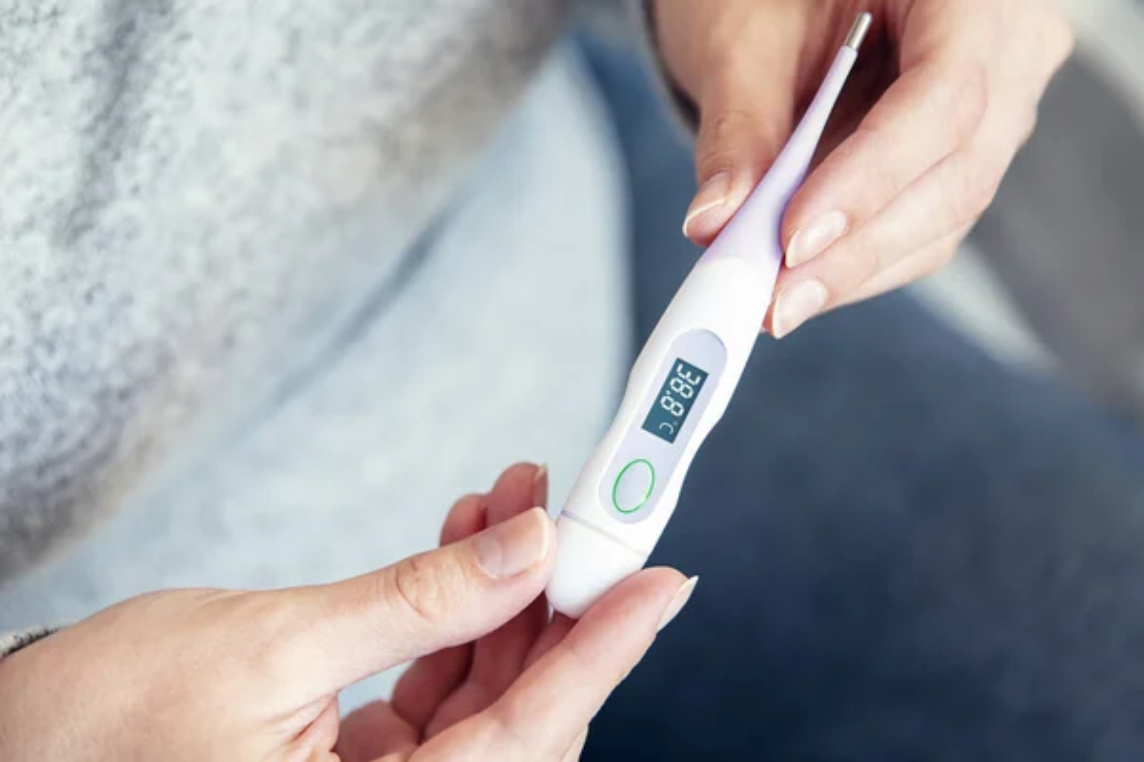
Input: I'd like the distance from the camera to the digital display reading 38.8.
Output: 12.7 inches
